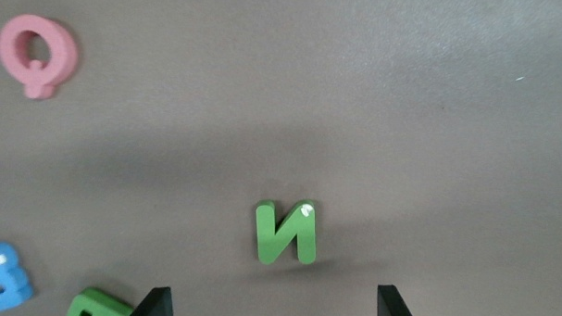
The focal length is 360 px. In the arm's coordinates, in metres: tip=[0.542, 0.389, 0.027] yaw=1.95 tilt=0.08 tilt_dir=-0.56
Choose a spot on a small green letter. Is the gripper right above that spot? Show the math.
Small green letter: at (297, 225)
Going straight down, the gripper lands at: (281, 264)
Error right in the image ≈ 0.009 m
Error up in the image ≈ 0.025 m
Image right, in the arm's axes = (cos(yaw), sin(yaw)) = (cos(1.95), sin(1.95)) = (-0.370, 0.929)
Image up, in the arm's axes = (-sin(yaw), cos(yaw)) = (-0.929, -0.370)
Move = error right · image right + error up · image up = 0.009 · (-0.370, 0.929) + 0.025 · (-0.929, -0.370) = (-0.027, -0.001) m
Target = tip + move = (0.542, 0.389) + (-0.027, -0.001) = (0.515, 0.388) m
Distance to move = √((-0.027)² + (-0.001)²) = 0.027 m
Lined up (within 0.02 m)? 0.027 ≥ 0.02, so no
